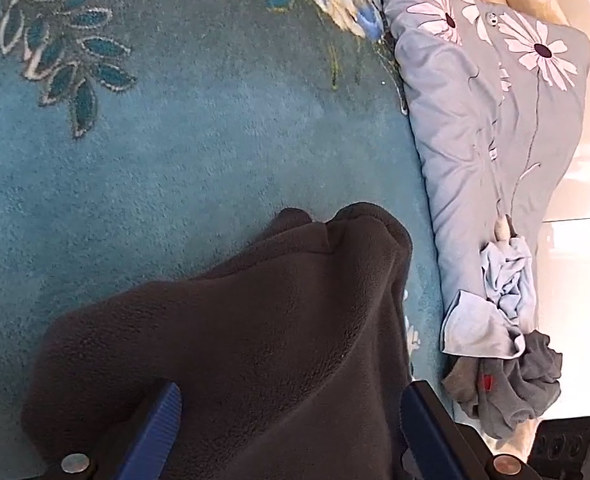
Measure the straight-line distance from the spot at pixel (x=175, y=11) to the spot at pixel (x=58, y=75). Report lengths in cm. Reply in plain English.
Straight-line distance, the spot at pixel (x=175, y=11) to the spot at pixel (x=58, y=75): 8.9 cm.
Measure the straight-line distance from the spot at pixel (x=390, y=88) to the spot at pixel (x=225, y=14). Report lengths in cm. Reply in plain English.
Straight-line distance, the spot at pixel (x=390, y=88) to the spot at pixel (x=225, y=14): 25.3 cm.
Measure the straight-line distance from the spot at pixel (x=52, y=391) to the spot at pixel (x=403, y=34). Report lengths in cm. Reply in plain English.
Straight-line distance, the spot at pixel (x=52, y=391) to the spot at pixel (x=403, y=34): 49.5 cm.
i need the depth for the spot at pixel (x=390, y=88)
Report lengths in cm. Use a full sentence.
The distance between the lens and the spot at pixel (x=390, y=88) is 42.6 cm.
